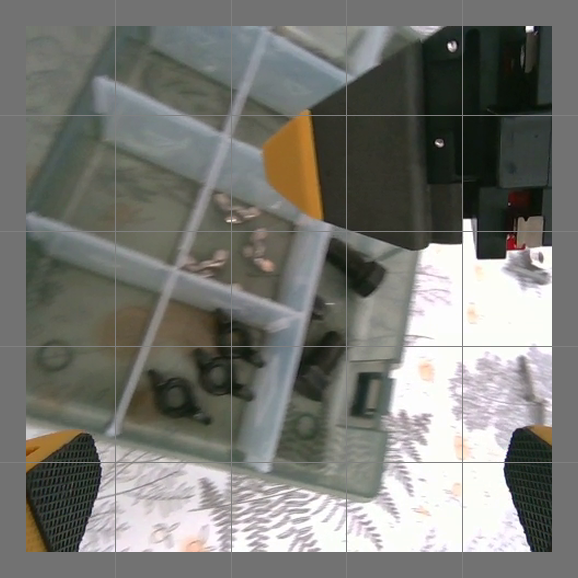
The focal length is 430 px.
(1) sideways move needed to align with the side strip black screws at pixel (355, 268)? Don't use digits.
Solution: Right: three centimetres.
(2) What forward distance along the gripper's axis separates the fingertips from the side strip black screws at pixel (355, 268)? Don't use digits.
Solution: Eighteen centimetres.
